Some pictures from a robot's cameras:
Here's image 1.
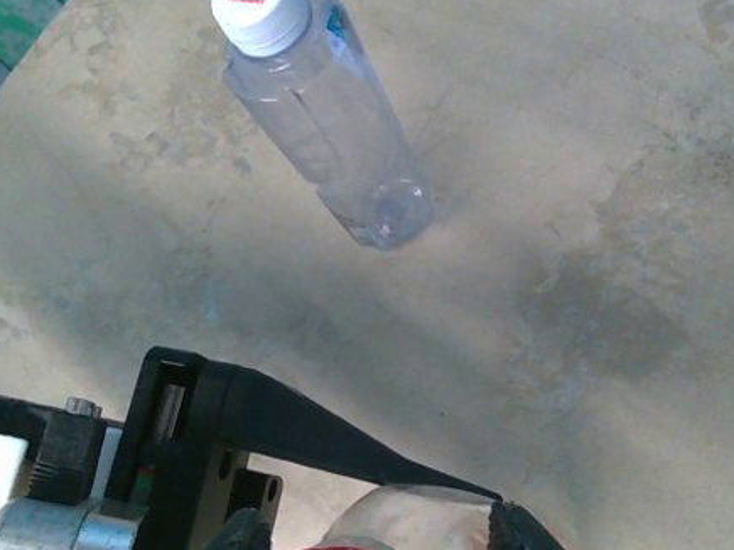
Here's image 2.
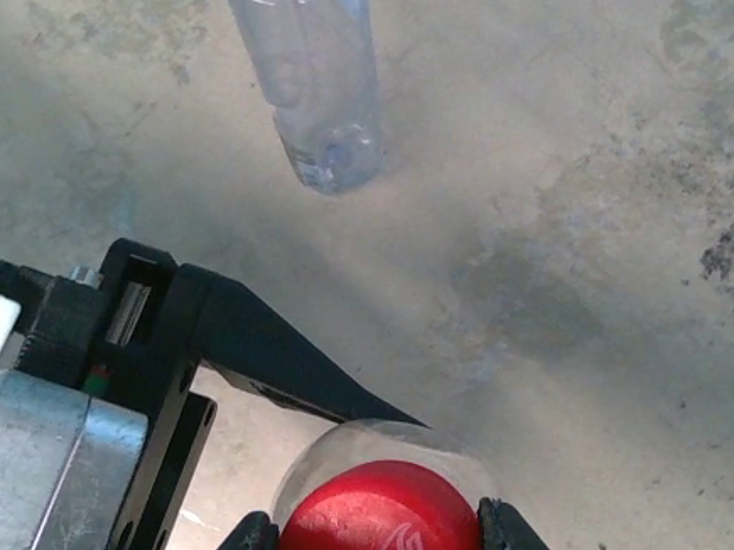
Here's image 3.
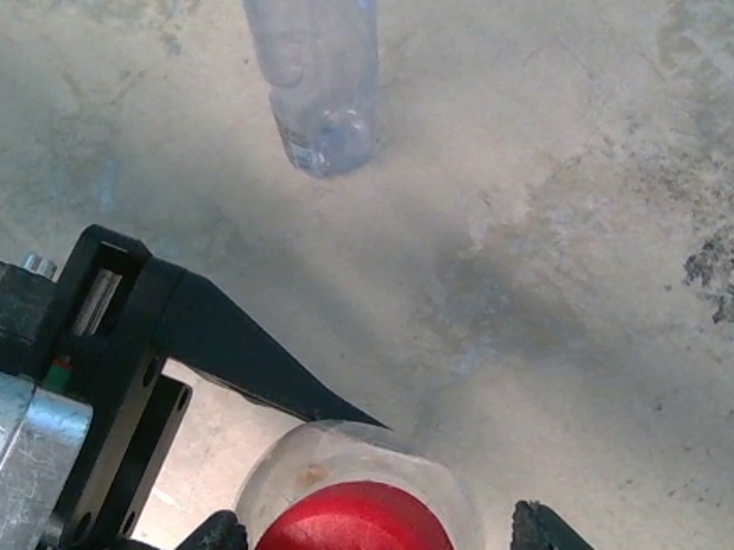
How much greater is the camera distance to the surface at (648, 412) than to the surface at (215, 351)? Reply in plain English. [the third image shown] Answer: The surface at (648, 412) sits deeper in the scene than the surface at (215, 351), by 6.7 inches.
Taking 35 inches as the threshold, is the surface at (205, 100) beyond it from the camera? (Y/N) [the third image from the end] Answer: N
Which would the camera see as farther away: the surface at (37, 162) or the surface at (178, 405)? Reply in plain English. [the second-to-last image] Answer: Of the two, the surface at (37, 162) and the surface at (178, 405), the farther is the surface at (37, 162).
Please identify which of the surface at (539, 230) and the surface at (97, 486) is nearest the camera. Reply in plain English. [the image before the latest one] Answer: Of the surface at (539, 230) and the surface at (97, 486), the lower depth value goes to the surface at (97, 486).
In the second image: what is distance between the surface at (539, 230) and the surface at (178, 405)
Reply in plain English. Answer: The surface at (539, 230) and the surface at (178, 405) sit about 10.0 inches from each other.
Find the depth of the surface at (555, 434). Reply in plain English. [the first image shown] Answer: The image puts the surface at (555, 434) at a depth of 12.8 inches.
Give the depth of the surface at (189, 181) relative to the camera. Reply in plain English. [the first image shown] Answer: Relative to the camera, the surface at (189, 181) sits at a depth of 18.4 inches.
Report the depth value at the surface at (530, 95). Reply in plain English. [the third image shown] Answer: The image puts the surface at (530, 95) at a depth of 15.4 inches.
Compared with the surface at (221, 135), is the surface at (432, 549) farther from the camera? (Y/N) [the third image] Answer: N
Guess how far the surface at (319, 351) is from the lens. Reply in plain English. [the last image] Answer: The distance between the lens and the surface at (319, 351) is 13.7 inches.
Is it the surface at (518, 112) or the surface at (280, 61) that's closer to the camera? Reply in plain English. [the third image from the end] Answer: Out of the surface at (518, 112) and the surface at (280, 61), closest to the camera is the surface at (280, 61).
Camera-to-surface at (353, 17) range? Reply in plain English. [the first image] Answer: The camera sees the surface at (353, 17) at a depth of 18.5 inches.
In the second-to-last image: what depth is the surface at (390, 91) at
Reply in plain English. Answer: Relative to the camera, the surface at (390, 91) sits at a depth of 15.9 inches.
